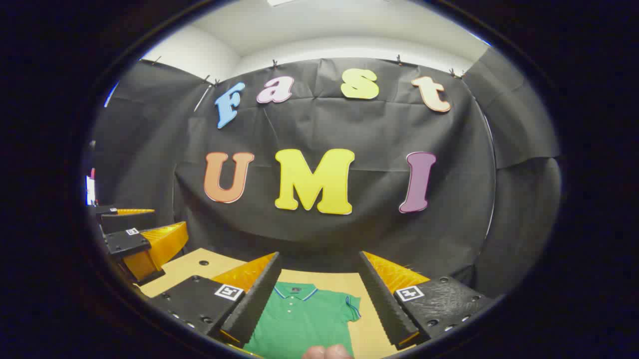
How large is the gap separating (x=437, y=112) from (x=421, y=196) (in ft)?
1.838

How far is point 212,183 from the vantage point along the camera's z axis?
727mm

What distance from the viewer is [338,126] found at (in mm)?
707

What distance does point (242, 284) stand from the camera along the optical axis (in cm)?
7.5

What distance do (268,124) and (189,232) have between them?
0.919 meters

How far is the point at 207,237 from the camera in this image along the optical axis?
2.411 ft

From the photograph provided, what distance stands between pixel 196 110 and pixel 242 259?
1238 mm

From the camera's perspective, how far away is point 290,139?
73.1cm

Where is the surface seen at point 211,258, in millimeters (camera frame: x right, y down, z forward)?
(-567, 441, 601)

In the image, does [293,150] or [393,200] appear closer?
[393,200]

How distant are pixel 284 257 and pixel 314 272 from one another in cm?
17.3

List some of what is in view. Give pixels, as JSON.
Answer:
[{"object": "table", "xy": [369, 334]}, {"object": "shirt", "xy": [300, 319]}]

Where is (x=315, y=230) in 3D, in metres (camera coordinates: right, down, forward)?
(-0.023, 0.242, 0.698)

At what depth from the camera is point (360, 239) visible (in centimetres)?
68.6

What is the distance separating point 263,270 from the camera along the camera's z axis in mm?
102

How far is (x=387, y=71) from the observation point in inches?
27.58

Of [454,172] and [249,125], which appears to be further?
[249,125]
